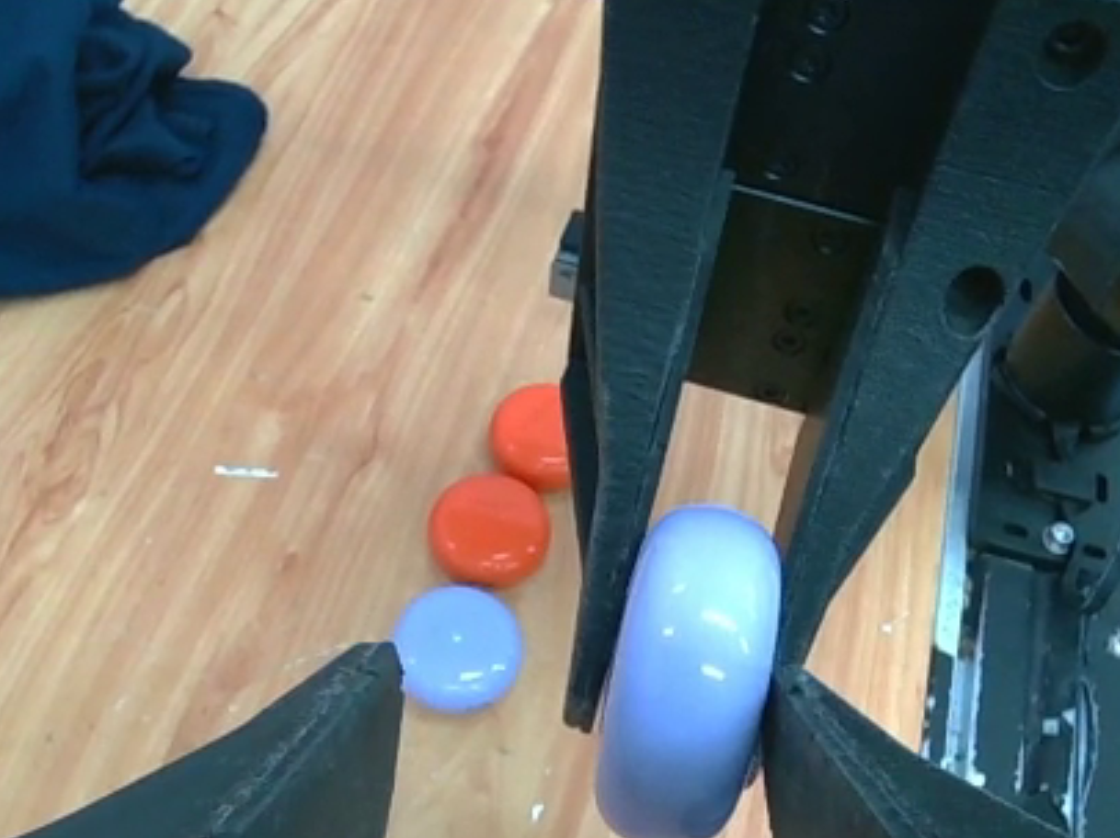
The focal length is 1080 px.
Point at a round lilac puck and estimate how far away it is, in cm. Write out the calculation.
Location: (459, 640)
Edges: (447, 589), (471, 708)
Size in pixels = √((471 - 447)² + (708 - 589)²) = 121 px
True size ≈ 4.6 cm
Depth = focal length · true size / size in pixels = 1080 · 4.6 / 121 = 41.1 cm
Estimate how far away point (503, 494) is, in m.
0.436
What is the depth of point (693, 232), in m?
0.152
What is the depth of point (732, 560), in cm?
14.4
